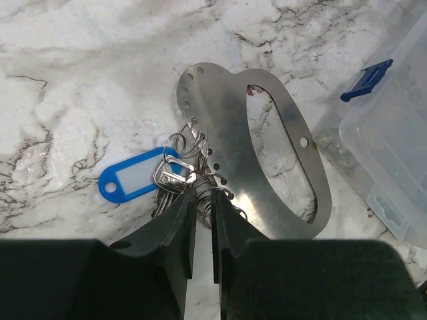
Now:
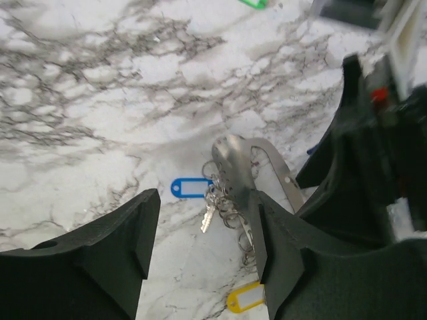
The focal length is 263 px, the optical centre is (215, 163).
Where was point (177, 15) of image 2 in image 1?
out of view
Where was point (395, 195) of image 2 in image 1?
moved
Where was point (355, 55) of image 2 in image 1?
moved
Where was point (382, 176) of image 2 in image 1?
moved
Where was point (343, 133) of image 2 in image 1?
moved
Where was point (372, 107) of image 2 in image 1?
moved
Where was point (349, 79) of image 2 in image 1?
moved
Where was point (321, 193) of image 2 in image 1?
moved
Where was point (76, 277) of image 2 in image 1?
on the gripper
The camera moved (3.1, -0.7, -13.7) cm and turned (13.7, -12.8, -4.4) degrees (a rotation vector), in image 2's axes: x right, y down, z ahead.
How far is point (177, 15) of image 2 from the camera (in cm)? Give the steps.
Match in image 1: out of view, so can't triangulate
Depth ≈ 34.8 cm
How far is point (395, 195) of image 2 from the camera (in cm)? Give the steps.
Match in image 1: it moved, so can't triangulate
Depth ≈ 12.5 cm
